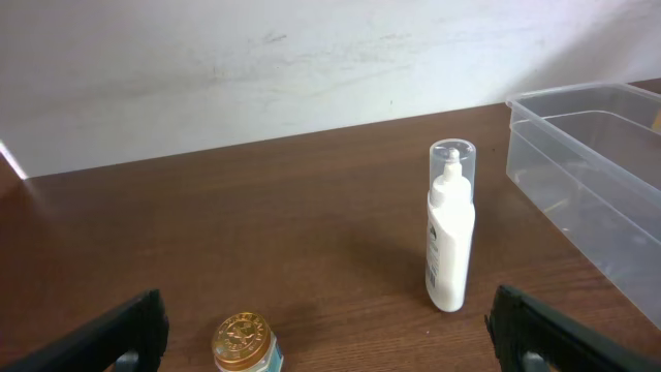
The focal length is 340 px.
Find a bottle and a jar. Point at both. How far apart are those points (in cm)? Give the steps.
Bottle: at (450, 210), depth ≈ 22.5 cm
Jar: at (244, 342), depth ≈ 22.0 cm
Offset in the image plane ≈ 16.3 cm
Depth offset = 22.5 − 22.0 = 0.5 cm
Straight-line distance = √(offset in the image plane² + depth offset²) = √(16.3² + 0.5²) = 16.3 cm
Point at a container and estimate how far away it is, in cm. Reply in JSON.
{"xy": [584, 156], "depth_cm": 27.3}
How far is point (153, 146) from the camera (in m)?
0.621
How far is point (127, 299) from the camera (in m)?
0.337
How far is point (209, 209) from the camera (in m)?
0.457
